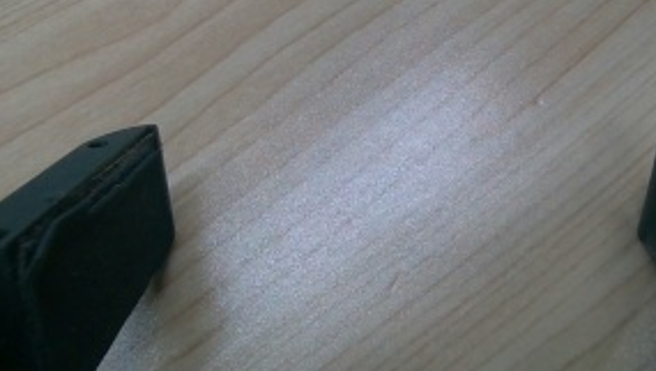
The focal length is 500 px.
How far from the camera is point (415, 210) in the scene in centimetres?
9.9

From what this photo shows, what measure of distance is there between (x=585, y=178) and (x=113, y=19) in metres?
0.112

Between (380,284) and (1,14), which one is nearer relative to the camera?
(380,284)

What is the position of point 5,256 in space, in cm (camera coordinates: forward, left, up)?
(5.8, 3.5, -0.8)

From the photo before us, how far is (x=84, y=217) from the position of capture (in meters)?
0.068

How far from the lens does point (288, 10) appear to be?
0.118m

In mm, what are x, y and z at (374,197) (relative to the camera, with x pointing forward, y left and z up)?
(101, -9, -2)

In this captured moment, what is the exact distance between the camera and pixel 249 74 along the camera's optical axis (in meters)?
0.112

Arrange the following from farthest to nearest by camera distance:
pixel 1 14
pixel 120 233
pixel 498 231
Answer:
pixel 1 14
pixel 498 231
pixel 120 233

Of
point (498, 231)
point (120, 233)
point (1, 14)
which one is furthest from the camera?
point (1, 14)

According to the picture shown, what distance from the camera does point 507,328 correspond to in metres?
0.091

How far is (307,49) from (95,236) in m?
0.063

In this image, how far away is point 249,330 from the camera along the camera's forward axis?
0.310 ft

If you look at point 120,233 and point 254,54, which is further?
point 254,54

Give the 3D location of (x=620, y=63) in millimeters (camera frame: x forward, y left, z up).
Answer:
(107, -67, 28)

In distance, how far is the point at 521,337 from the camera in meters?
0.090

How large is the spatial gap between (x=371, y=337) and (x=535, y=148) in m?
0.051

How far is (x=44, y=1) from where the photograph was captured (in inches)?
4.83

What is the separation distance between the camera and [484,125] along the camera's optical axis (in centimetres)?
10.4

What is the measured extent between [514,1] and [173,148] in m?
0.086

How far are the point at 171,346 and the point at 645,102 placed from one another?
10.9cm
